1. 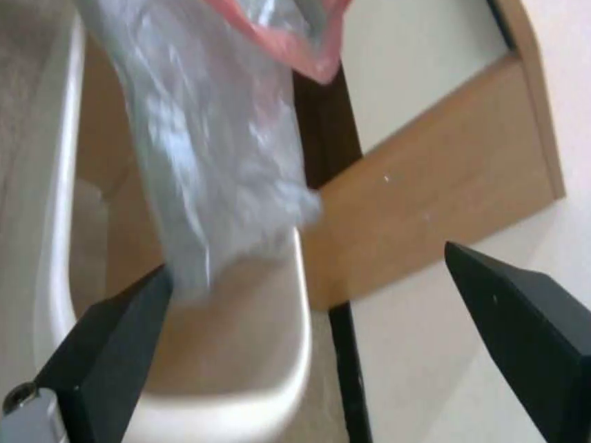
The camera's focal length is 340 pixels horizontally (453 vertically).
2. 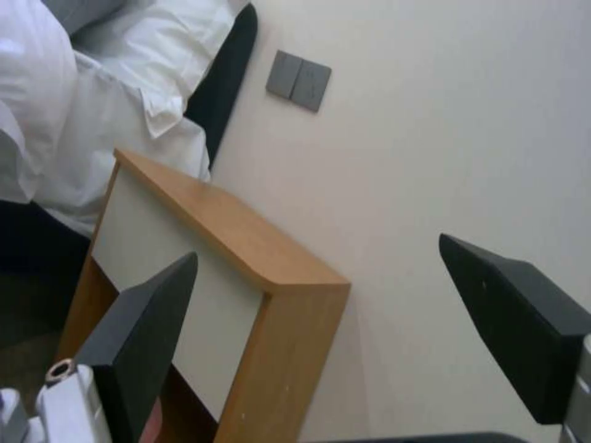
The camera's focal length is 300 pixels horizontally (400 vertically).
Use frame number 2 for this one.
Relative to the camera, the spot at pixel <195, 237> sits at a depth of 44 centimetres.
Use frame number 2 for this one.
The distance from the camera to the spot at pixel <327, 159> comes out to 72 centimetres.
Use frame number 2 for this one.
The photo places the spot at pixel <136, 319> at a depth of 8 centimetres.
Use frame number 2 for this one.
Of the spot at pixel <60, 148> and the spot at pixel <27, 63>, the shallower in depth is the spot at pixel <27, 63>.
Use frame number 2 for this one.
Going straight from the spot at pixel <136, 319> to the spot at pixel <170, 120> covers 69 centimetres.
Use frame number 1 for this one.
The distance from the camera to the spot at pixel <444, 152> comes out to 37 centimetres.
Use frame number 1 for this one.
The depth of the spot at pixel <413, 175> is 40 centimetres.
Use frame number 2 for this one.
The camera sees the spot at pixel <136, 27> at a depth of 69 centimetres.
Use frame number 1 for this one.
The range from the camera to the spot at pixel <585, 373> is 7 centimetres.
